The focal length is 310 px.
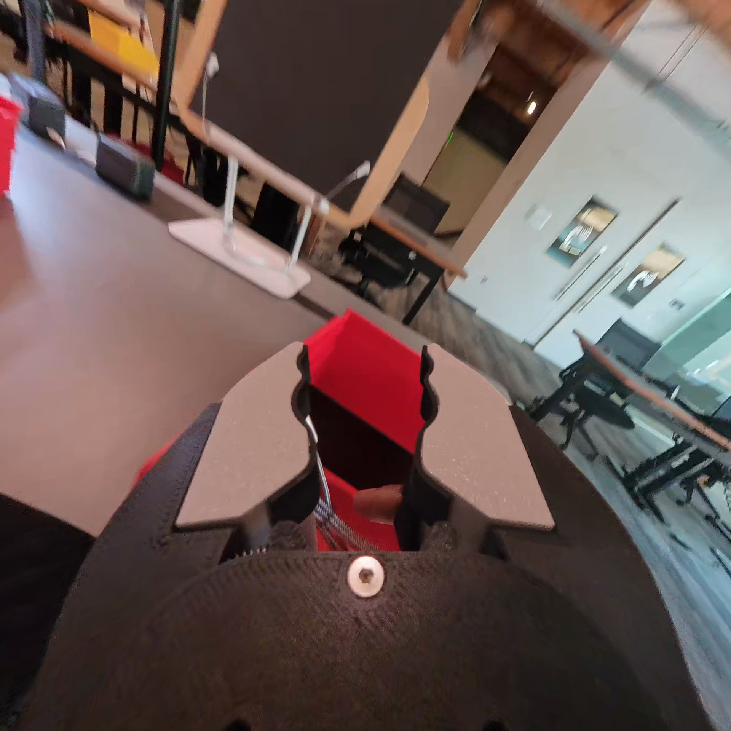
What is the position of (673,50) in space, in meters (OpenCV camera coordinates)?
(3.121, -3.190, 3.106)

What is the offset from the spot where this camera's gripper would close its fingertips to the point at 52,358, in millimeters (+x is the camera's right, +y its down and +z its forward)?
(-258, 2, 109)

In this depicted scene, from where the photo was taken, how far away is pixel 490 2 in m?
4.292

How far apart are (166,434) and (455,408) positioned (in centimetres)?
25.4

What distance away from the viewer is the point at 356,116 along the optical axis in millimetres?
449

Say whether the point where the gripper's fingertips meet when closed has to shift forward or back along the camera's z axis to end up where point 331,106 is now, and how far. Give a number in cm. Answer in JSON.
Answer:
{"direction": "forward", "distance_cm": 30.2}

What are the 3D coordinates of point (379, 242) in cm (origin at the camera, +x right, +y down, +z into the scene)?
(7.8, -70.9, 177.0)

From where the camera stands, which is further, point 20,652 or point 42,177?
point 42,177

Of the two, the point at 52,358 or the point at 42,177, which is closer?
the point at 52,358

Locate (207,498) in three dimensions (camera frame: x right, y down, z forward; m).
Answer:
(-0.034, 0.028, 0.066)

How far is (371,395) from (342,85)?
44.6 centimetres

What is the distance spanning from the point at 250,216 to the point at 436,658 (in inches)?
115.85

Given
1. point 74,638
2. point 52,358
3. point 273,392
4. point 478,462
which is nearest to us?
point 74,638

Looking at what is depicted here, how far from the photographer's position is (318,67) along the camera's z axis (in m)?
0.436

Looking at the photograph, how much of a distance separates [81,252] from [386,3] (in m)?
0.513

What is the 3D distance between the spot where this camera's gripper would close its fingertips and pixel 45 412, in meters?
0.246

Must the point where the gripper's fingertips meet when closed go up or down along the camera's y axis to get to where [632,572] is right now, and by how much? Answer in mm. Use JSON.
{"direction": "down", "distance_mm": 45}

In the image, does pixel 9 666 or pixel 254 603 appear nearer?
pixel 254 603

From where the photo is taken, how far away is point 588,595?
5.1cm

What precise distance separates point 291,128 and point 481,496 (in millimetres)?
561

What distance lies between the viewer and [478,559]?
0.052 m

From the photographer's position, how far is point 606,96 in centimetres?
340.2

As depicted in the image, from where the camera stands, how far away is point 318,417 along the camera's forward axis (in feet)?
0.875

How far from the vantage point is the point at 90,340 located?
0.283m

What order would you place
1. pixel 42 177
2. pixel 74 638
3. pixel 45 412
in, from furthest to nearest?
pixel 42 177 → pixel 45 412 → pixel 74 638

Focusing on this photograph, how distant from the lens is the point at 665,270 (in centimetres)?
407.2

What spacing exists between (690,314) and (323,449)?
6129 mm
